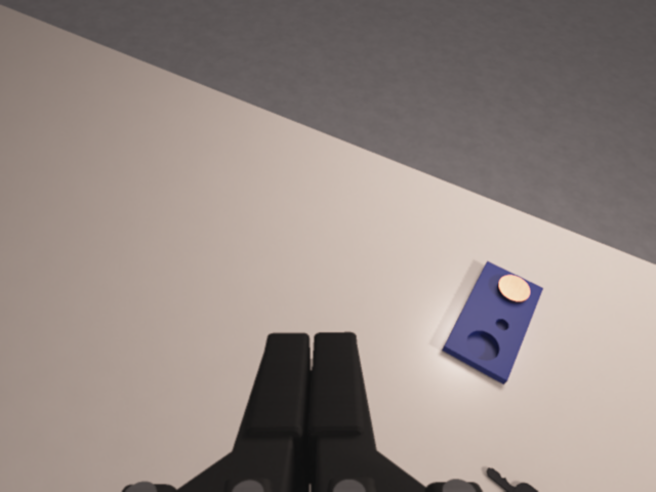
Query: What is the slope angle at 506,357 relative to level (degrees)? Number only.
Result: 0
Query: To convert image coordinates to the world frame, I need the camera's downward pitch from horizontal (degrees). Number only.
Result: 51
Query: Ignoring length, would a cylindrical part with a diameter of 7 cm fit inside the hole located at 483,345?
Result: no
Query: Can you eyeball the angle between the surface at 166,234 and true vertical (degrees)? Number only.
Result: 90
